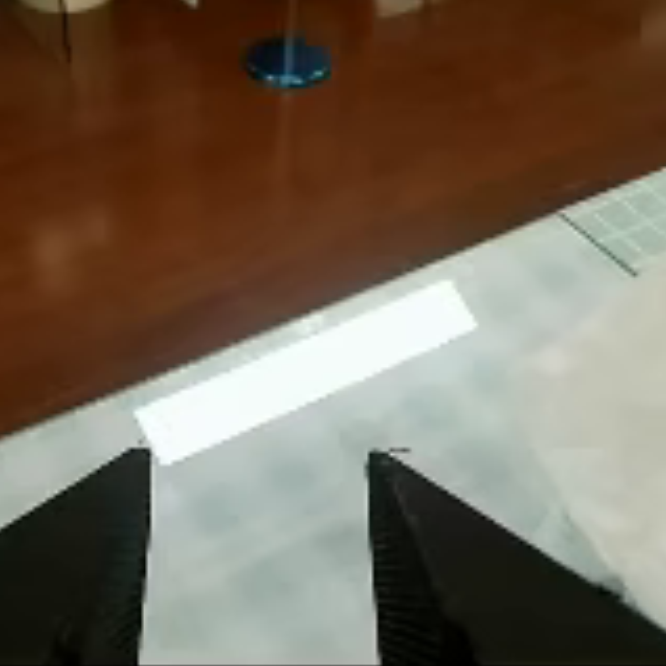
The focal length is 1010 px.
Measure how far the spot at (98, 441) and the spot at (178, 429) are from each other. (Unit: mm)
71 millimeters
Measure how far the spot at (161, 559) and the spot at (433, 349) are from each other. (Unit: mm)
348 millimeters
Measure how far the spot at (333, 412) and the spot at (458, 278) are from each other. (Unit: mm)
237 millimeters
